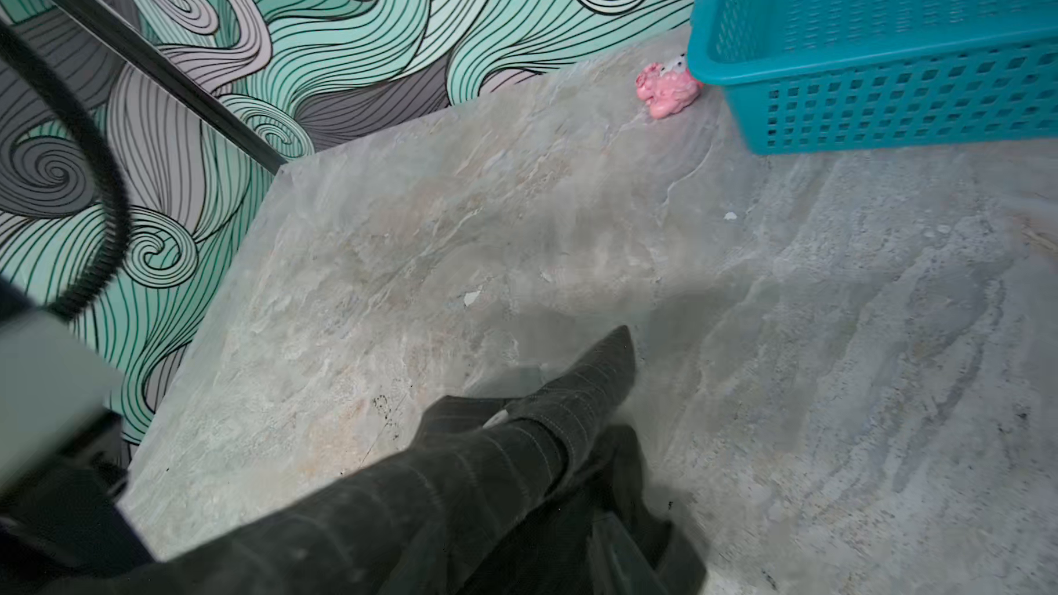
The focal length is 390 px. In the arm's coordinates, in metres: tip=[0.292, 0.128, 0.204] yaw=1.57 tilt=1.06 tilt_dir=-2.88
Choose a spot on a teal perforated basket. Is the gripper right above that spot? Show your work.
Teal perforated basket: at (879, 94)
Where the gripper would land: (643, 548)
Gap right in the picture ~ 0.190 m
Gap up in the picture ~ 0.223 m
Picture right, in the arm's axes = (cos(yaw), sin(yaw)) = (cos(1.57), sin(1.57)) = (0.001, 1.000)
Picture up, in the arm's axes = (-sin(yaw), cos(yaw)) = (-1.000, 0.001)
Move = gap right * picture right + gap up * picture up = 0.190 * (0.001, 1.000) + 0.223 * (-1.000, 0.001) = (-0.223, 0.190) m
New position = tip + move = (0.292, 0.128) + (-0.223, 0.190) = (0.069, 0.318) m
Length of the move = sqrt((-0.223)**2 + 0.190**2) = 0.293 m
Lined up (within 0.02 m)? 0.293 >= 0.02, so no
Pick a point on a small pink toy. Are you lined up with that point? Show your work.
Small pink toy: at (667, 91)
Where the gripper would land: (643, 548)
Gap right in the picture ~ 0.086 m
Gap up in the picture ~ 0.340 m
Picture right, in the arm's axes = (cos(yaw), sin(yaw)) = (cos(1.57), sin(1.57)) = (0.001, 1.000)
Picture up, in the arm's axes = (-sin(yaw), cos(yaw)) = (-1.000, 0.001)
Move = gap right * picture right + gap up * picture up = 0.086 * (0.001, 1.000) + 0.340 * (-1.000, 0.001) = (-0.340, 0.086) m
New position = tip + move = (0.292, 0.128) + (-0.340, 0.086) = (-0.048, 0.214) m
Length of the move = sqrt((-0.340)**2 + 0.086**2) = 0.351 m
Lined up (within 0.02 m)? 0.351 >= 0.02, so no
